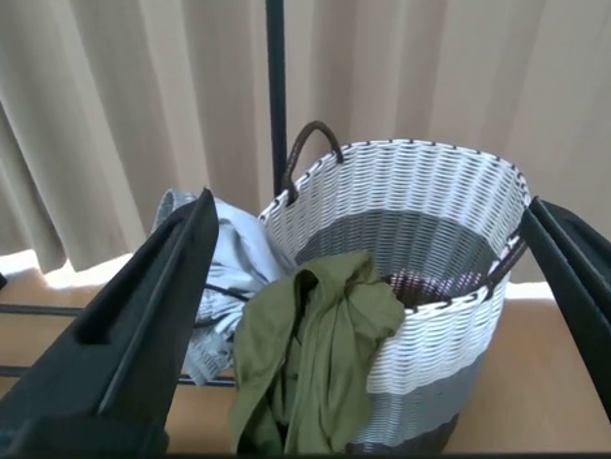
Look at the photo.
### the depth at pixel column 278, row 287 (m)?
About 0.385 meters from the camera.

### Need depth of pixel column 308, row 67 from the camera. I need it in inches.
I'd say 31.3 inches.

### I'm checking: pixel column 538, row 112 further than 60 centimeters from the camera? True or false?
True

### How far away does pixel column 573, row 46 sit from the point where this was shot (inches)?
About 28.0 inches.

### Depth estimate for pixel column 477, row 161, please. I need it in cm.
Estimated at 70.8 centimeters.

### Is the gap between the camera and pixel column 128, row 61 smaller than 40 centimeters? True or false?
False

